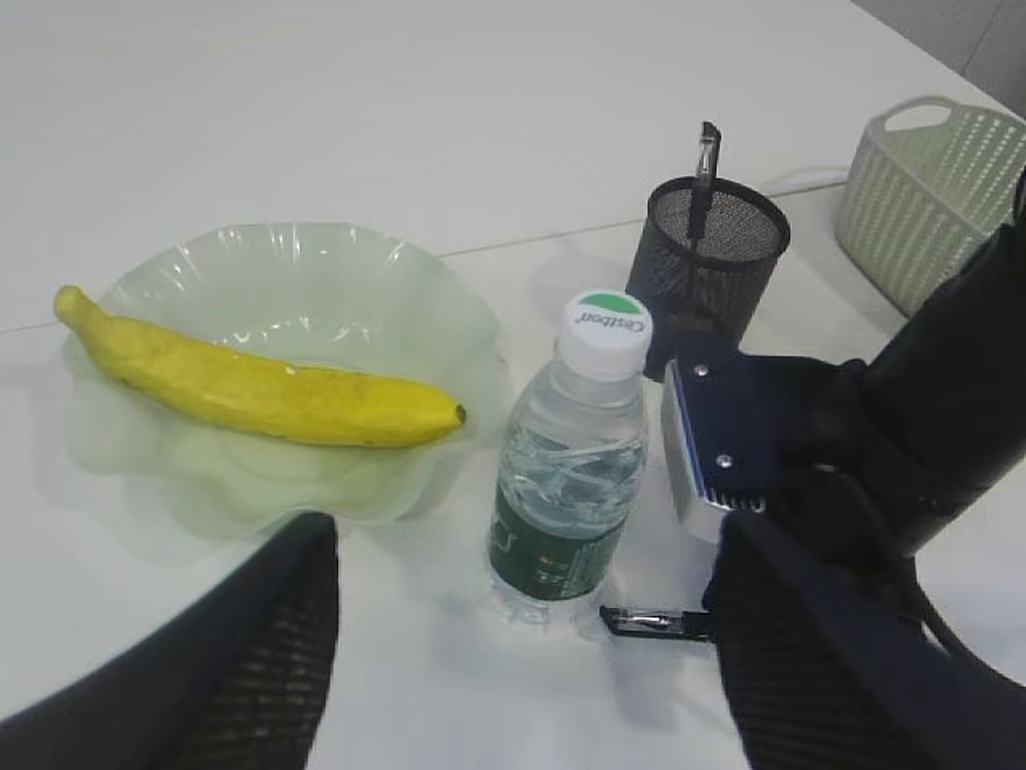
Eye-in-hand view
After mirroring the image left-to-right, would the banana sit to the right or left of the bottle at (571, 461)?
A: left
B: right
B: right
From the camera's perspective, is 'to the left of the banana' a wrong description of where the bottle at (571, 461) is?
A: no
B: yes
B: yes
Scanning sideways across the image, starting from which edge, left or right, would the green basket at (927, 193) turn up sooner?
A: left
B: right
B: right
